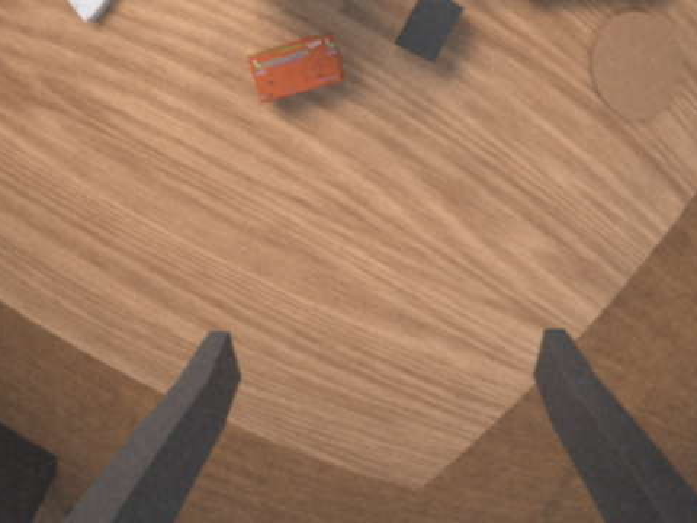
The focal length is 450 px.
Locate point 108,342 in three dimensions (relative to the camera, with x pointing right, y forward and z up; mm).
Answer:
(-284, 471, -93)

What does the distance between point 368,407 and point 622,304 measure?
3.267 feet

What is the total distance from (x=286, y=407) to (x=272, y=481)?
1310mm

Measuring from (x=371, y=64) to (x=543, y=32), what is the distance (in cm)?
13.9

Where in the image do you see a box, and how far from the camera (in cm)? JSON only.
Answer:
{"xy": [296, 67], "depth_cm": 30.0}

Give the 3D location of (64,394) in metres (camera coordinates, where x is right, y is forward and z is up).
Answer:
(-1.113, 1.453, -0.508)

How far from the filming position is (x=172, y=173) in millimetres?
370

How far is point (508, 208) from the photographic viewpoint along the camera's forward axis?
0.37 meters

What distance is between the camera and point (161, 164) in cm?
36.6

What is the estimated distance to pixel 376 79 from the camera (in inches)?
12.76

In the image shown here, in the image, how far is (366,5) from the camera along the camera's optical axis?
297mm

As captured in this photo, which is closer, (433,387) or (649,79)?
(649,79)

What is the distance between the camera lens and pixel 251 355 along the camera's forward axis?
46.2 cm

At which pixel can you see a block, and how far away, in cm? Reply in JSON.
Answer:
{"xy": [429, 28], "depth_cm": 27.5}

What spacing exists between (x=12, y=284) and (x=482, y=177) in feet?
1.77

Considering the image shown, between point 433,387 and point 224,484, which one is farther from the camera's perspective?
point 224,484

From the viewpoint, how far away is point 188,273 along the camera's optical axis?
16.46 inches

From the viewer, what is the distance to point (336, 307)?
42.6 centimetres
